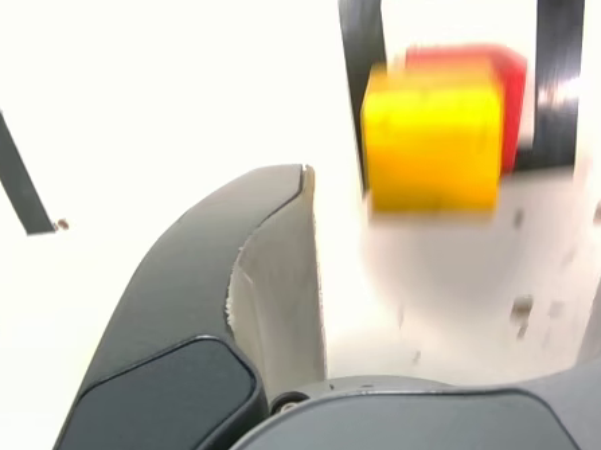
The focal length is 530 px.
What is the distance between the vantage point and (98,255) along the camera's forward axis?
0.295 meters

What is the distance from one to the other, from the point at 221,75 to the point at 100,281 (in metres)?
0.145

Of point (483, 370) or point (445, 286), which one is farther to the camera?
point (483, 370)

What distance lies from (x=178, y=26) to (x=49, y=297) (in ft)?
0.605

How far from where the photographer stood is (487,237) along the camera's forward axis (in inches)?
10.17

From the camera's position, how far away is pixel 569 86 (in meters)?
0.219

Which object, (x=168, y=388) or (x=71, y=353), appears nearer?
(x=168, y=388)

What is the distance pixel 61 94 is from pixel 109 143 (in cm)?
3.1

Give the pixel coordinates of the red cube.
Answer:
[512,102]

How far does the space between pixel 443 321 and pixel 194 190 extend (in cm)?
15.1

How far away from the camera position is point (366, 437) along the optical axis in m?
0.057

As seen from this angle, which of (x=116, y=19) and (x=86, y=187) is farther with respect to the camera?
(x=86, y=187)

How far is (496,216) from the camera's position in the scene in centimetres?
25.2

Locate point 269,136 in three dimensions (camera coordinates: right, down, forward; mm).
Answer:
(-14, -42, 247)

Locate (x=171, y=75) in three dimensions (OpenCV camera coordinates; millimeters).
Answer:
(-59, -68, 239)

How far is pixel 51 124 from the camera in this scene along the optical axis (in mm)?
258

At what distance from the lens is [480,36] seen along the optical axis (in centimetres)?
21.4

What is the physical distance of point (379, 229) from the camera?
0.263 meters
